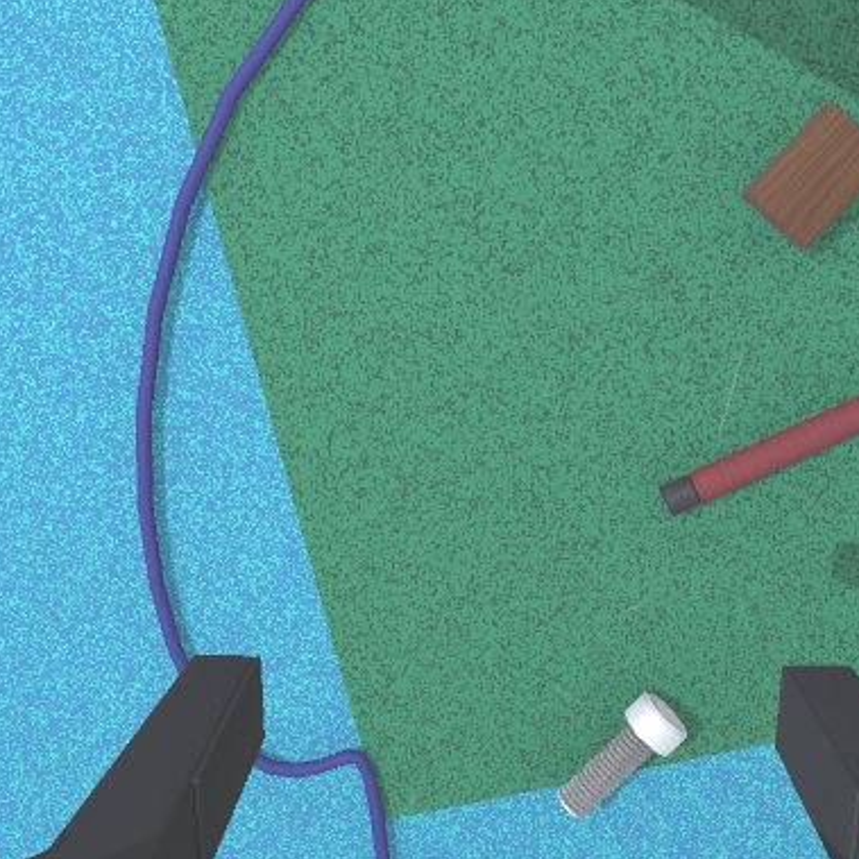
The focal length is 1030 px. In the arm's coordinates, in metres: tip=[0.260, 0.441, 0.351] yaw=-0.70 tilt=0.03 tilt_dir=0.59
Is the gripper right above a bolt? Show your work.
Bolt: at (624, 753)
Where the gripper would land: (499, 391)
Offset right in the picture ≈ 0.055 m
Offset up in the picture ≈ -0.150 m
Picture right, in the arm's axes = (cos(yaw), sin(yaw)) = (cos(-0.70), sin(-0.70)) = (0.765, -0.644)
Picture up, in the arm's axes = (-sin(yaw), cos(yaw)) = (0.644, 0.765)
Move = offset right × picture right + offset up × picture up = 0.055 × (0.765, -0.644) + (-0.150) × (0.644, 0.765) = (-0.055, -0.150) m
Goal = tip + move = (0.260, 0.441) + (-0.055, -0.150) = (0.205, 0.291) m
Length of the move = √((-0.055)² + (-0.150)²) = 0.160 m
Lined up (within 0.02 m)? 0.160 ≥ 0.02, so no
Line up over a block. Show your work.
Block: at (817, 175)
Where the gripper would land: (499, 391)
Offset right in the picture ≈ 0.115 m
Offset up in the picture ≈ 0.085 m
Picture right, in the arm's axes = (cos(yaw), sin(yaw)) = (cos(-0.70), sin(-0.70)) = (0.765, -0.644)
Picture up, in the arm's axes = (-sin(yaw), cos(yaw)) = (0.644, 0.765)
Move = offset right × picture right + offset up × picture up = 0.115 × (0.765, -0.644) + 0.085 × (0.644, 0.765) = (0.143, -0.009) m
Goal = tip + move = (0.260, 0.441) + (0.143, -0.009) = (0.403, 0.432) m
Length of the move = √(0.143² + (-0.009)²) = 0.143 m
Lined up before the move (within 0.02 m)? 0.143 ≥ 0.02, so no
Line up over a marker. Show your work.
Marker: at (798, 440)
Where the gripper would land: (499, 391)
Offset right in the picture ≈ 0.118 m
Offset up in the picture ≈ -0.016 m
Picture right, in the arm's axes = (cos(yaw), sin(yaw)) = (cos(-0.70), sin(-0.70)) = (0.765, -0.644)
Picture up, in the arm's axes = (-sin(yaw), cos(yaw)) = (0.644, 0.765)
Move = offset right × picture right + offset up × picture up = 0.118 × (0.765, -0.644) + (-0.016) × (0.644, 0.765) = (0.080, -0.088) m
Goal = tip + move = (0.260, 0.441) + (0.080, -0.088) = (0.340, 0.353) m
Length of the move = √(0.080² + (-0.088)²) = 0.119 m
Lined up before the move (within 0.02 m)? 0.119 ≥ 0.02, so no
